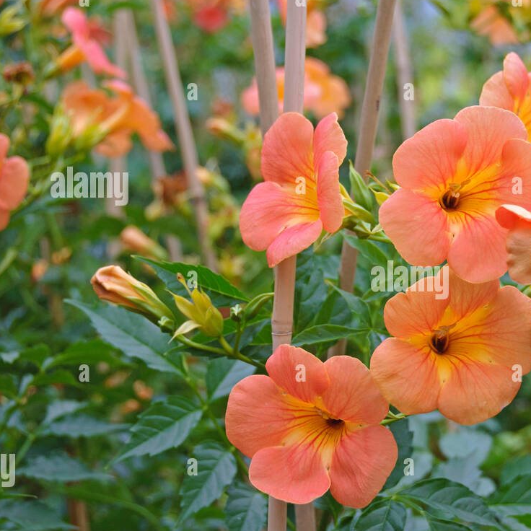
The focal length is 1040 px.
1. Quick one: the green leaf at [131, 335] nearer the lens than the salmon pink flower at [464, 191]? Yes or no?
no
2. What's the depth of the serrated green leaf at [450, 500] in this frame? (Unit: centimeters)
around 47.0 cm
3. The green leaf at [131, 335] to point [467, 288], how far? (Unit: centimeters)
around 21.4 cm
